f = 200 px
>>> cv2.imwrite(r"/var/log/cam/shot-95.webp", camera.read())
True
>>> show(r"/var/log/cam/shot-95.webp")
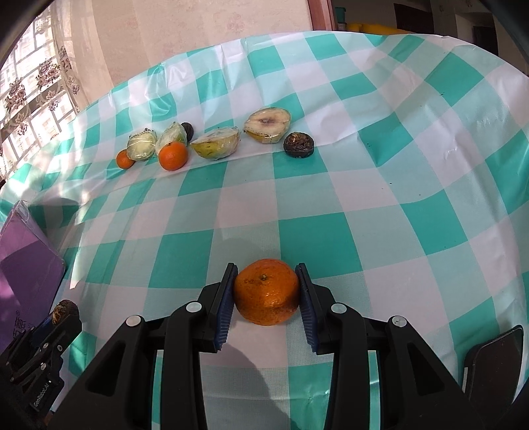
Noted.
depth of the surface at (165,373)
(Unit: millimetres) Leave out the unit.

42

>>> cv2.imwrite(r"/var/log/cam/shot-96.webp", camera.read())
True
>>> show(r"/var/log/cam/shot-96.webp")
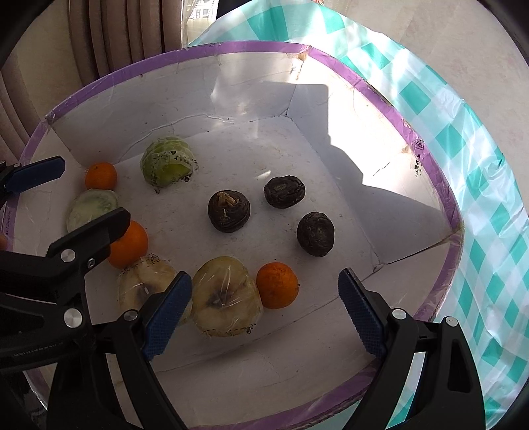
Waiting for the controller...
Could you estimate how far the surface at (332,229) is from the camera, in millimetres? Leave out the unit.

185

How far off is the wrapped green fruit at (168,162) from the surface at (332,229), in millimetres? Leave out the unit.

168

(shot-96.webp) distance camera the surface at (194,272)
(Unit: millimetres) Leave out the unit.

172

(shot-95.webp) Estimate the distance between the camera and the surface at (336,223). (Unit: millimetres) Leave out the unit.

157

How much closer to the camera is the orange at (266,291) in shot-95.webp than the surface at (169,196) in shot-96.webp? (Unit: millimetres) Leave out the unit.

103

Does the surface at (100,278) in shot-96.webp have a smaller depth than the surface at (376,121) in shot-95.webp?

yes

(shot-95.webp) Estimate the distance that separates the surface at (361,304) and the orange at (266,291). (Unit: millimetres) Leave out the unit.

66

